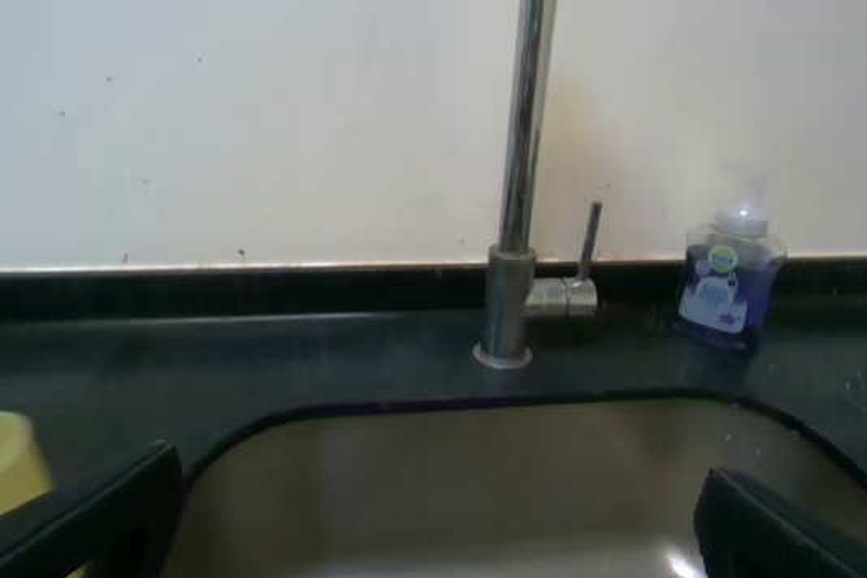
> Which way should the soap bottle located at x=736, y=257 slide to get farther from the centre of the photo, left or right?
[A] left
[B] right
B
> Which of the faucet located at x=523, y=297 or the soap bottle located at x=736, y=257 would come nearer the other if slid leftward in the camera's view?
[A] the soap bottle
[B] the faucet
A
